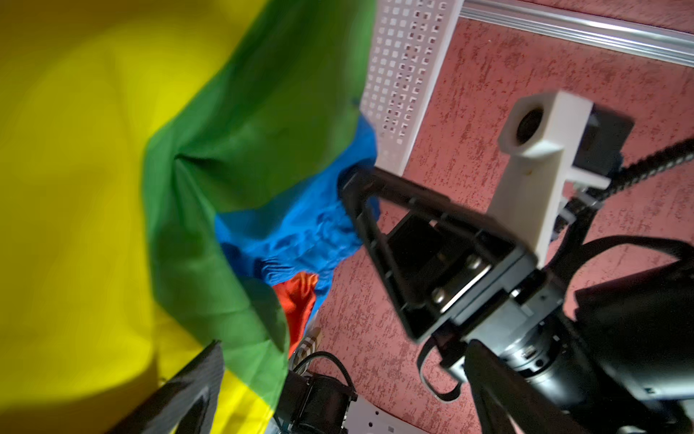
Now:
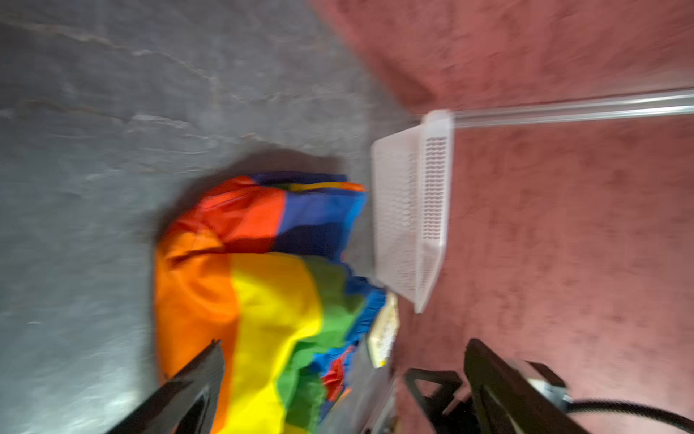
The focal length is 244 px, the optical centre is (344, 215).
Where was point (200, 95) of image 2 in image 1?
out of view
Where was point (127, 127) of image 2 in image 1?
out of view
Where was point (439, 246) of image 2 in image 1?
[407, 149]
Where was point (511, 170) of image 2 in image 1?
[497, 82]
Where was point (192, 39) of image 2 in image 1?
out of view
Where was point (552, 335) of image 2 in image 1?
hidden
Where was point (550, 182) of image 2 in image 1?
hidden
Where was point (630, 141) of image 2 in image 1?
[607, 77]
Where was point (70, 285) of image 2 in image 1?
out of view
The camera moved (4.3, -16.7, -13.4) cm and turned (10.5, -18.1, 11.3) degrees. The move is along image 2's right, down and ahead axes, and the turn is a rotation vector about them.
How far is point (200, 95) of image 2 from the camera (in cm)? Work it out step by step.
Match in image 1: out of view, so can't triangulate
Depth by eye ≈ 18.8 cm
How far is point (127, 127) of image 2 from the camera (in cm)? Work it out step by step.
Match in image 1: out of view, so can't triangulate
Depth by eye ≈ 15.2 cm
